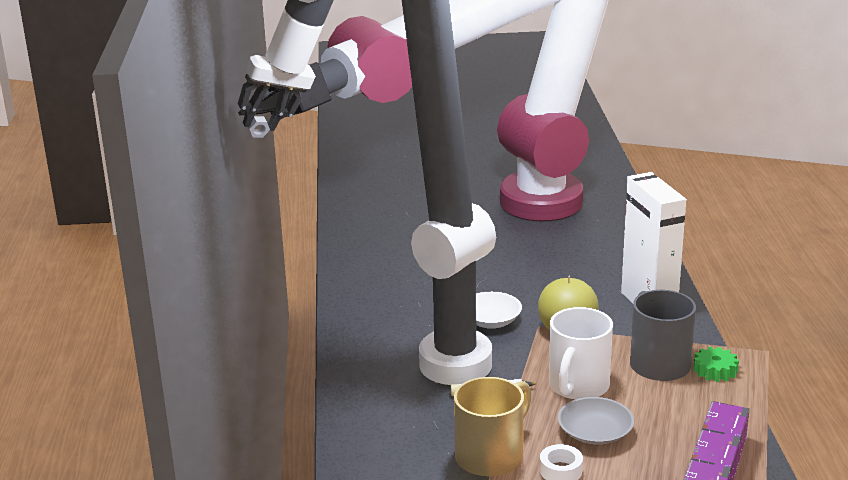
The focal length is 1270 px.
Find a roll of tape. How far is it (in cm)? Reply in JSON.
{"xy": [561, 456], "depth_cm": 146.7}
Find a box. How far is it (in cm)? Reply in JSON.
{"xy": [652, 236], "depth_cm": 169.2}
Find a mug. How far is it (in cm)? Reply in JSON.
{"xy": [580, 357], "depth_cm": 155.3}
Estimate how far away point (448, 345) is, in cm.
160.8
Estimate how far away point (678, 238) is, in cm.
168.7
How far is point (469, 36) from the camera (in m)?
1.900
